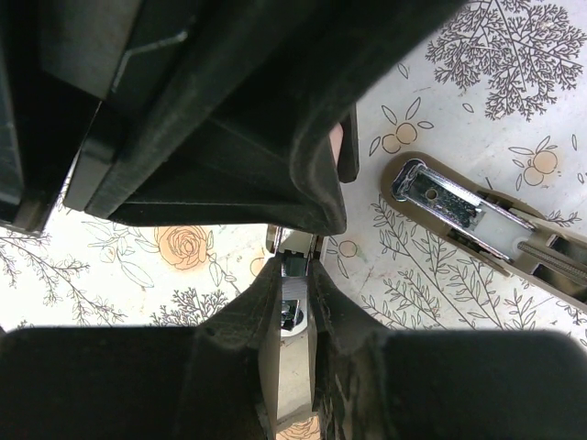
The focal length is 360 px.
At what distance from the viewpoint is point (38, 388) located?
0.030 meters

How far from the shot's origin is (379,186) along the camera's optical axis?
16.4 centimetres

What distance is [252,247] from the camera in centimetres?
17.4

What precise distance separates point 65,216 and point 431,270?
7.30 inches

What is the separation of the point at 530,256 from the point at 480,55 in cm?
8.8

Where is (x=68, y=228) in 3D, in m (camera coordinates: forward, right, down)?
(0.186, -0.119, 0.002)

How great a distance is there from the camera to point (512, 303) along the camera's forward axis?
0.162m

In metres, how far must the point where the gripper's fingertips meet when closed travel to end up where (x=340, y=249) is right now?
0.030

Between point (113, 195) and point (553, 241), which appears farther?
point (553, 241)

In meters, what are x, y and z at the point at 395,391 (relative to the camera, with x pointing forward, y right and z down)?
(0.031, 0.009, 0.014)

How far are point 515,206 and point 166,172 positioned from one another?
128 millimetres

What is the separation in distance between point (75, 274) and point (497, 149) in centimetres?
21.6

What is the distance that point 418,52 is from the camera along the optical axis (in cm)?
15.7

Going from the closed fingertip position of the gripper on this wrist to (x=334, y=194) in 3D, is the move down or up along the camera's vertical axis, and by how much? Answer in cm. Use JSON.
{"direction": "up", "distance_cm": 2.6}

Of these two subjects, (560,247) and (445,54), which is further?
(445,54)

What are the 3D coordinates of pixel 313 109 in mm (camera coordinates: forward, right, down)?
(39, 2, -12)

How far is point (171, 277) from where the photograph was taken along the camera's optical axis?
0.594 ft

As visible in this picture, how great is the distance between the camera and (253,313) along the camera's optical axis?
8.9 cm

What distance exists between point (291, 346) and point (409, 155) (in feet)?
0.346

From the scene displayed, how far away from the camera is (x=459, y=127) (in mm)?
158

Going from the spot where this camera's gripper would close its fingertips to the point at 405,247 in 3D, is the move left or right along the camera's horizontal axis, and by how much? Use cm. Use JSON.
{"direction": "right", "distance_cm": 5.1}

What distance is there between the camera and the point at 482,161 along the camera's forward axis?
158 millimetres

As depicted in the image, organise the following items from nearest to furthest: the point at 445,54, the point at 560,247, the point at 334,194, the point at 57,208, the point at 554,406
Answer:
1. the point at 554,406
2. the point at 334,194
3. the point at 560,247
4. the point at 445,54
5. the point at 57,208

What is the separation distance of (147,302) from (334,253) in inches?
3.91

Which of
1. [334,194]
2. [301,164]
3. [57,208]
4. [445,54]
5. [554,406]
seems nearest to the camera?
[554,406]

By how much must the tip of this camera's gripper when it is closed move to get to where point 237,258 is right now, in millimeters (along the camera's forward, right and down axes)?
(27, -28, -2)
